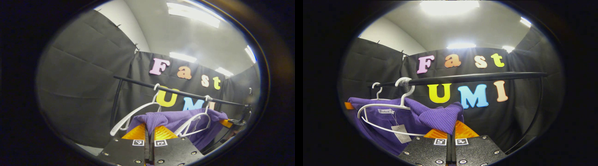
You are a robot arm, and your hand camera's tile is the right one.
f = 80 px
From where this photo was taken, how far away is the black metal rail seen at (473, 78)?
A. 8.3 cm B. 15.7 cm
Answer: B.
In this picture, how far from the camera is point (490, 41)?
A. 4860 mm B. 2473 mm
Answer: B.
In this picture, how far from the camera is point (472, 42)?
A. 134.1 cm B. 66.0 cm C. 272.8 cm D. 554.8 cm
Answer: C.
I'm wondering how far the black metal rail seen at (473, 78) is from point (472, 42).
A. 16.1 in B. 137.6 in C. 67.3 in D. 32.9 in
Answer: B.
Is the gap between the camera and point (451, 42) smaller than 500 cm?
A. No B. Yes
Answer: B.
